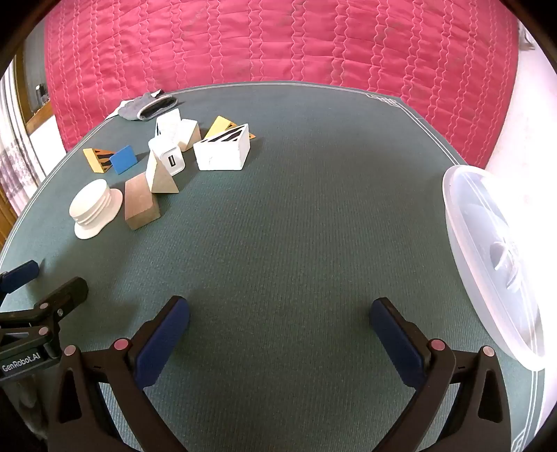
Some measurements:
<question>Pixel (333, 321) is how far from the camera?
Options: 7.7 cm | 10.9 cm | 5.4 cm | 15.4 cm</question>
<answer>10.9 cm</answer>
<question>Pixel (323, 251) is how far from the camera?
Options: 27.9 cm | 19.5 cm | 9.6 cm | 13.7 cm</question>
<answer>13.7 cm</answer>
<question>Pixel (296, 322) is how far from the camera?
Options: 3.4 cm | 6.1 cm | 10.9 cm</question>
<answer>10.9 cm</answer>
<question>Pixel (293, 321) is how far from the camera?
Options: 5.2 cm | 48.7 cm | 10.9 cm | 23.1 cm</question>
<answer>10.9 cm</answer>
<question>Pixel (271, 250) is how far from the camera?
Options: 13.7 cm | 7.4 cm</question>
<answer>13.7 cm</answer>
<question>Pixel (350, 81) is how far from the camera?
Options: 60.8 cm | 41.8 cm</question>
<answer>41.8 cm</answer>
